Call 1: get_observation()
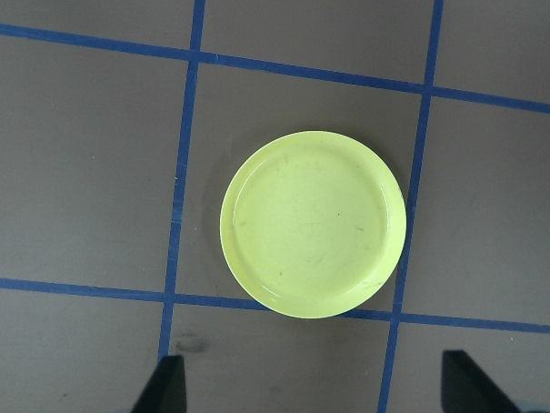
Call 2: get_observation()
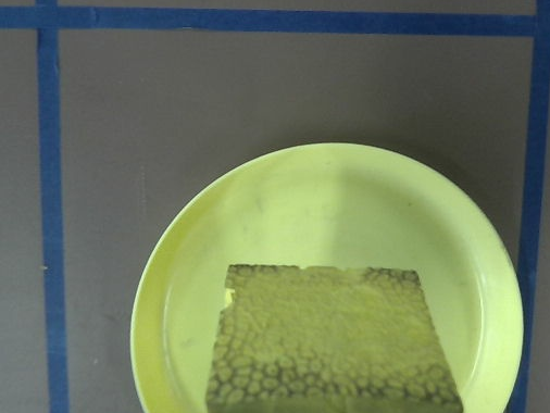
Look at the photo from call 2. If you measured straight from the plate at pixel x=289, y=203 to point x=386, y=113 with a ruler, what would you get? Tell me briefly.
Just about 64 mm.

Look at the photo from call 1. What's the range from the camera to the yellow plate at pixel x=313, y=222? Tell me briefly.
Roughly 427 mm from the viewpoint.

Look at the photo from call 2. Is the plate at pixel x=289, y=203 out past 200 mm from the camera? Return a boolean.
True

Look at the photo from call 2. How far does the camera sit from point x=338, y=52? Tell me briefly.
Somewhere near 241 mm.

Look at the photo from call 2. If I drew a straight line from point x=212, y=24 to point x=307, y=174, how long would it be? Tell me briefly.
Roughly 83 mm.

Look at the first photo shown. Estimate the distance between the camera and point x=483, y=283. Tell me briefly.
That's 453 mm.

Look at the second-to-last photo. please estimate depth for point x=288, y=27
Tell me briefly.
Its depth is about 408 mm.

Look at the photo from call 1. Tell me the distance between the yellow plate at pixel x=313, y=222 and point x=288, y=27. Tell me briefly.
It comes to 193 mm.

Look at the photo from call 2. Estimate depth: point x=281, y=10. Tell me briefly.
239 mm from the camera.

